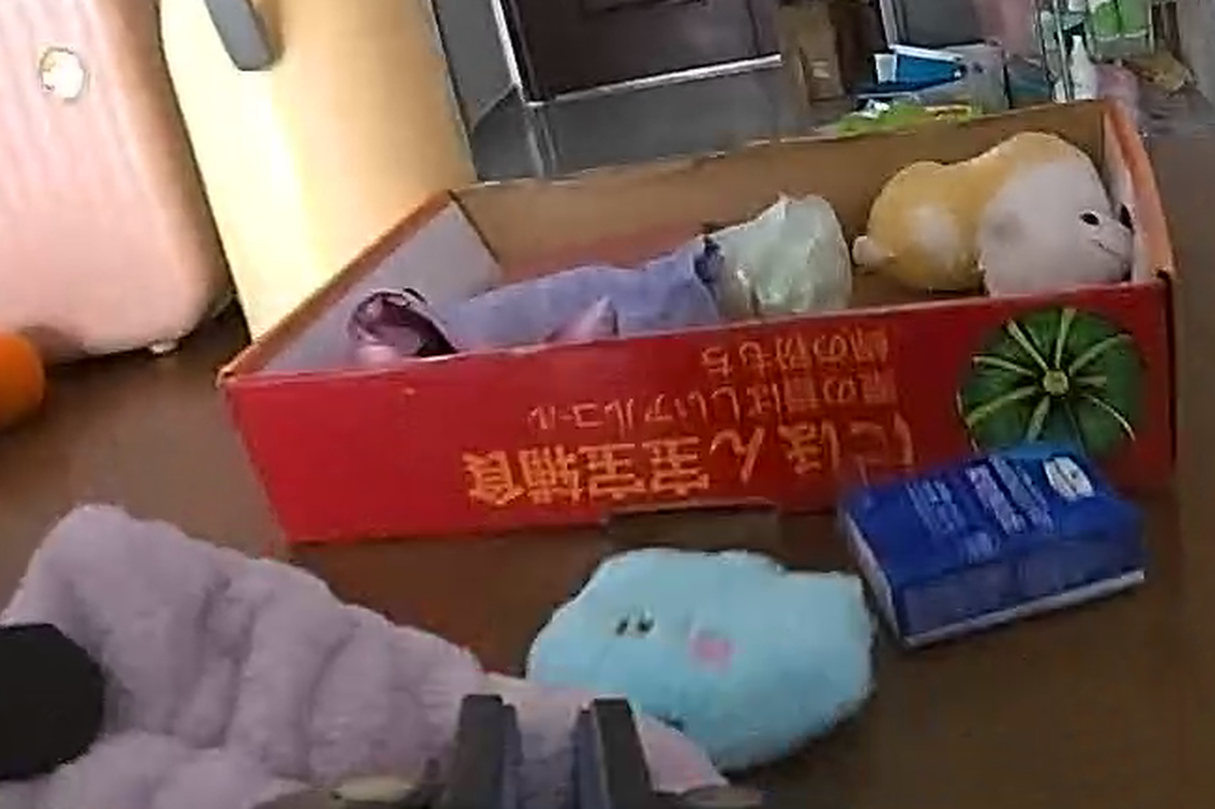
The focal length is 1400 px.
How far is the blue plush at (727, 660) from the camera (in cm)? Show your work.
Physical size ~ 8.4 cm
Opposite edges: (546, 622), (872, 691)
Size in the image = sqrt((872 - 546)**2 + (691 - 622)**2) = 333 px
Depth = focal length * physical size / size in the image = 1400 * 8.4 / 333 = 35.3 cm
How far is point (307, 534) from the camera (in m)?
0.516
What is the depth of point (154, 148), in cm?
73.1
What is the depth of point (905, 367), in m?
0.411
